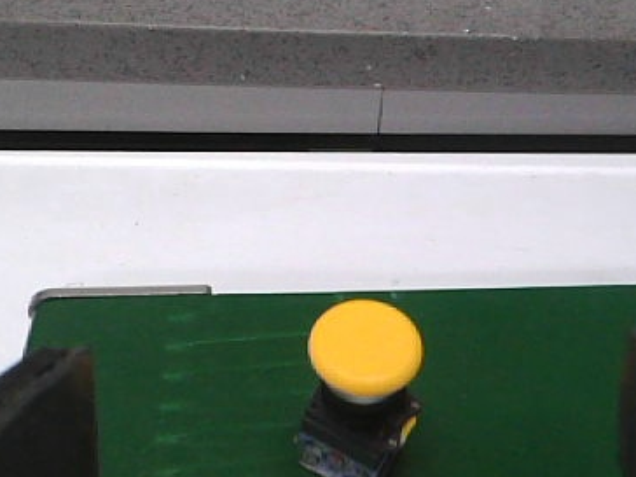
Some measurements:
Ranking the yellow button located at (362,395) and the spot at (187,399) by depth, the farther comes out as the spot at (187,399).
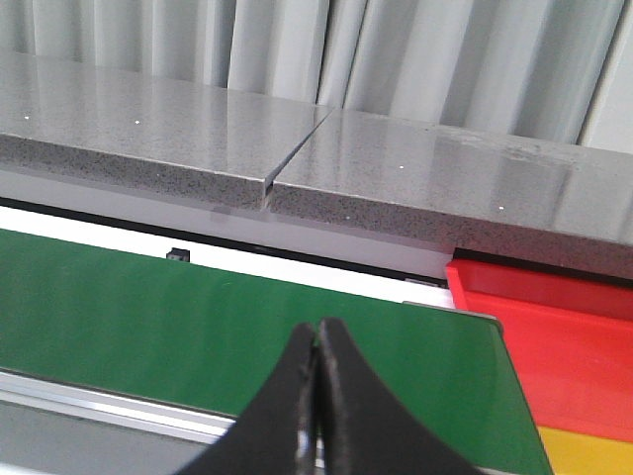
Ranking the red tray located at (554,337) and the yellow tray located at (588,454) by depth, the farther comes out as the red tray.
